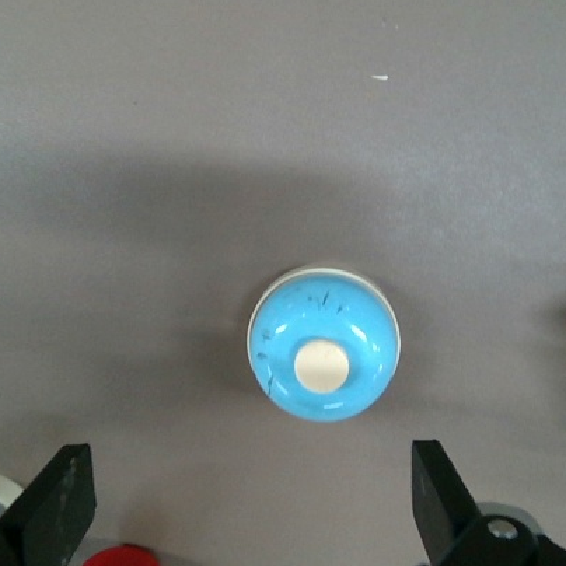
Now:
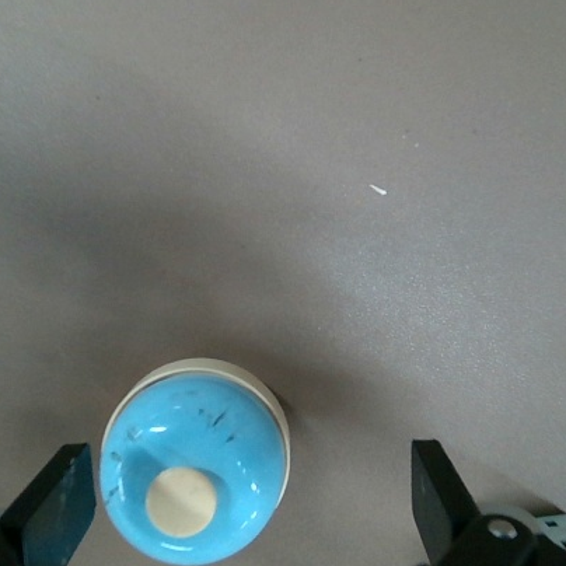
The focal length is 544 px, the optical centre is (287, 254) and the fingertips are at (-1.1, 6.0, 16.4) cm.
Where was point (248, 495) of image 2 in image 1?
[370, 346]
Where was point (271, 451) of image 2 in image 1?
[375, 311]
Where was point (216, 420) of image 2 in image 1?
[324, 301]
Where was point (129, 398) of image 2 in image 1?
[254, 317]
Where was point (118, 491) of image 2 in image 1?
[273, 379]
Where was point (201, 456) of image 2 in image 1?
[322, 329]
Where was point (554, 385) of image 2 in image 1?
out of view
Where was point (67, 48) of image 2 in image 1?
[97, 75]
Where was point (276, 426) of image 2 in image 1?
[372, 292]
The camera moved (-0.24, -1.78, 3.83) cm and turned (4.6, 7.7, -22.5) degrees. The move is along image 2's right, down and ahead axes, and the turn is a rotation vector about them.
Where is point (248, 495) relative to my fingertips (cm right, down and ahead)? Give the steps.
In image 1: (370, 346)
Lens distortion: small
Without the rotation = (370, 346) rotated by (-4.6, -7.7, 22.5) degrees = (249, 401)
Disparity in y = 401 - 495 = -94 px
Pixels from centre = 401 - 254 = 147 px
Depth = (focal length · move down - pixels from centre · move ahead) / disparity = (544 · (-1.78) - 147 · 3.83) / (-94) = (-968.32 - 563.01) / (-94) = -1531.33 / (-94) = 16.3 cm
Right of the camera = (x - centre x) · depth / focal length = (248 - 287) · 16.3 / 544 = -1.2 cm
Down from the camera = (y - centre y) · depth / focal length = (495 - 254) · 16.3 / 544 = 7.2 cm
From the fingertips = (right, down, depth) - fingertips = (-1.2, 7.2, 16.3) - (-1.1, 6.0, 16.4) = (-0.1, 1.2, -0.1) cm
Between the fingers? maybe
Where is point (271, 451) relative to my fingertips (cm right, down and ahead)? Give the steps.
In image 1: (375, 311)
Lens distortion: small
Without the rotation = (375, 311) rotated by (-4.6, -7.7, 22.5) degrees = (267, 369)
Disparity in y = 369 - 451 = -82 px
Pixels from centre = 369 - 254 = 115 px
Depth = (focal length · move down - pixels from centre · move ahead) / disparity = (544 · (-1.78) - 115 · 3.83) / (-82) = (-968.32 - 440.45) / (-82) = -1408.77 / (-82) = 17.2 cm
Right of the camera = (x - centre x) · depth / focal length = (271 - 287) · 17.2 / 544 = -0.5 cm
Down from the camera = (y - centre y) · depth / focal length = (451 - 254) · 17.2 / 544 = 6.2 cm
From the fingertips = (right, down, depth) - fingertips = (-0.5, 6.2, 17.2) - (-1.1, 6.0, 16.4) = (0.6, 0.2, 0.8) cm
Between the fingers? maybe
